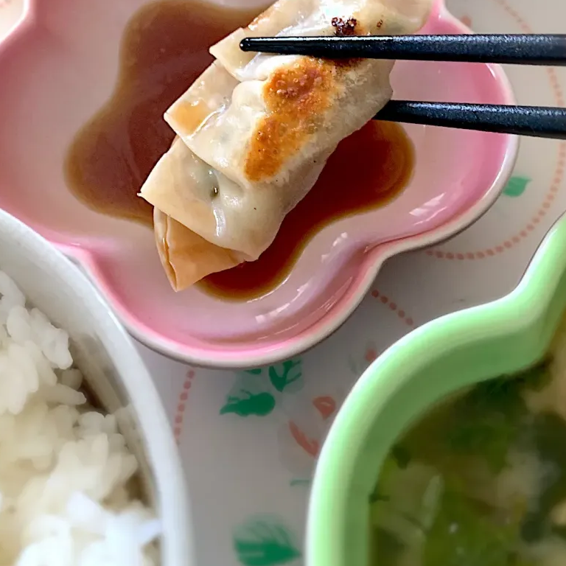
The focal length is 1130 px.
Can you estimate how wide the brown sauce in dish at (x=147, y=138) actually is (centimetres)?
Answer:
Somewhere near 6.6 cm.
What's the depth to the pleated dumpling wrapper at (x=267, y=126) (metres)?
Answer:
Maybe 0.233 m.
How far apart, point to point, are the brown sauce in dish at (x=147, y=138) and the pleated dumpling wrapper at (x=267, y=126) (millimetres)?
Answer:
They're about 38 mm apart.
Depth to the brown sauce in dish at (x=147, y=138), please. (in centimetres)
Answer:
Maybe 25.9 cm.
